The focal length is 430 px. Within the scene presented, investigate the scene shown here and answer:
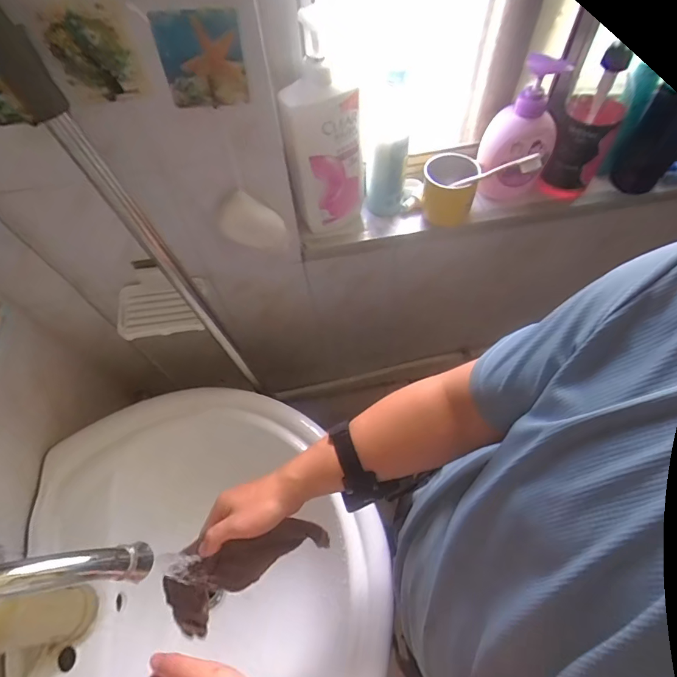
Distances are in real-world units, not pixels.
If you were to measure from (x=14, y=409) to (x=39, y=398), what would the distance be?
0.198 feet

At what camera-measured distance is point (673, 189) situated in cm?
68.0

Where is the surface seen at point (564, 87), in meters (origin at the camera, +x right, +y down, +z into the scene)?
(0.331, -0.367, 0.623)

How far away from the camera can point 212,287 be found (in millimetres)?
701

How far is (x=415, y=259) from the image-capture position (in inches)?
28.59

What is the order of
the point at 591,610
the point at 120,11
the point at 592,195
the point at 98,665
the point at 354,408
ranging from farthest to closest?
1. the point at 354,408
2. the point at 592,195
3. the point at 98,665
4. the point at 120,11
5. the point at 591,610

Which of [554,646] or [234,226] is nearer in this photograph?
[554,646]

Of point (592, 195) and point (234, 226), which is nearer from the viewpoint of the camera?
point (234, 226)

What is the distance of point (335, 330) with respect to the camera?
0.889 m

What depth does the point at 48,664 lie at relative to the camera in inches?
20.82

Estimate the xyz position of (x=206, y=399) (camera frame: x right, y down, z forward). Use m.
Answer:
(-0.215, 0.098, 0.691)

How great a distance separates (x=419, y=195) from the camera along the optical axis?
0.703m

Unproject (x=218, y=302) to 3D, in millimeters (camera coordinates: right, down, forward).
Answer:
(-210, -63, 746)

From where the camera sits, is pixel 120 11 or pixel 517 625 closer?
pixel 517 625

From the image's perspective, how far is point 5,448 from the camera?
1.864ft

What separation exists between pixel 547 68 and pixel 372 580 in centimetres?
71.8

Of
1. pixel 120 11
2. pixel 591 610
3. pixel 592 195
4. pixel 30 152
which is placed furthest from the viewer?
pixel 592 195

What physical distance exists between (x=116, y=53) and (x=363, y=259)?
417mm

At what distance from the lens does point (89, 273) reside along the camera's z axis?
0.606 metres

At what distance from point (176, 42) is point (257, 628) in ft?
2.451

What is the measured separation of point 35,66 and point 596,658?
0.576 metres

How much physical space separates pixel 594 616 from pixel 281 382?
82.2 cm

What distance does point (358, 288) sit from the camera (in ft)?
2.543
